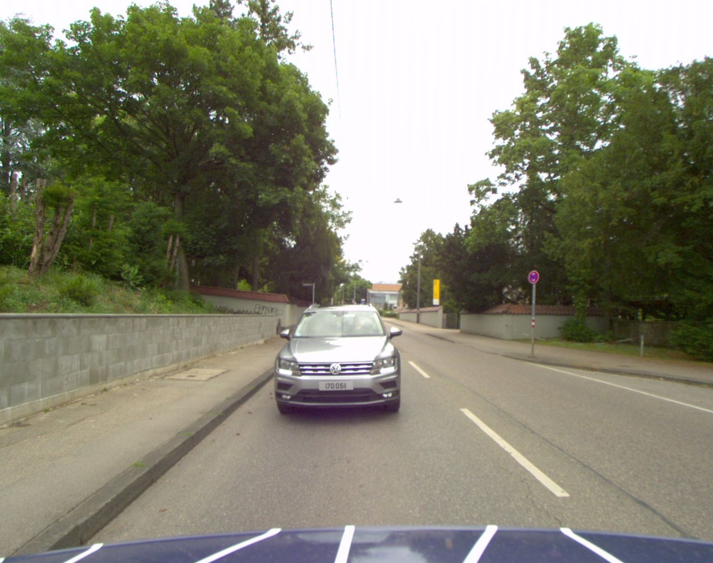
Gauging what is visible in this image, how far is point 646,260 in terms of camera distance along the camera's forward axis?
15321mm

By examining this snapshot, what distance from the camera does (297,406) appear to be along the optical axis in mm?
5441

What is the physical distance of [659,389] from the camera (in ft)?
31.4

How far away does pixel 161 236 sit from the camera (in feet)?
44.1

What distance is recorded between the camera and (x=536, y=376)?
10737mm

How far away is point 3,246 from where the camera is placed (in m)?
9.14

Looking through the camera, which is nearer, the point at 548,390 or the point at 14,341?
the point at 14,341

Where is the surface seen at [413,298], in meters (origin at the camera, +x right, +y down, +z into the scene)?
(8.23, 2.72, 62.06)

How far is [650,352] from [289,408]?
18.3 m

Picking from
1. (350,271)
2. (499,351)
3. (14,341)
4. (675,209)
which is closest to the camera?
(14,341)

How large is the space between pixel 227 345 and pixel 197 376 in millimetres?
3955

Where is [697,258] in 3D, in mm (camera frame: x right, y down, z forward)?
(11020, -696, 13914)

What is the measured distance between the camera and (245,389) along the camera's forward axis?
26.4ft

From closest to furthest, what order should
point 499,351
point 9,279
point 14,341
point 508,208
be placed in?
point 14,341 → point 9,279 → point 499,351 → point 508,208

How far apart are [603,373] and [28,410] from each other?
1260 cm

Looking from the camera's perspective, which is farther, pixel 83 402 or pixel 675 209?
pixel 675 209

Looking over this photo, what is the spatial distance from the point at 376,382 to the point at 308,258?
2077 centimetres

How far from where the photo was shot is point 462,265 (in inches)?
1048

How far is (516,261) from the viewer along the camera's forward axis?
28248 mm

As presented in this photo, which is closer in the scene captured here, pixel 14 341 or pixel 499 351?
pixel 14 341

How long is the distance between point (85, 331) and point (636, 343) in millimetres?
24486

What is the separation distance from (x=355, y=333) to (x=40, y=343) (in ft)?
15.1

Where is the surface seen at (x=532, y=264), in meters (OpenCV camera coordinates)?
(10.59, -0.96, 25.88)
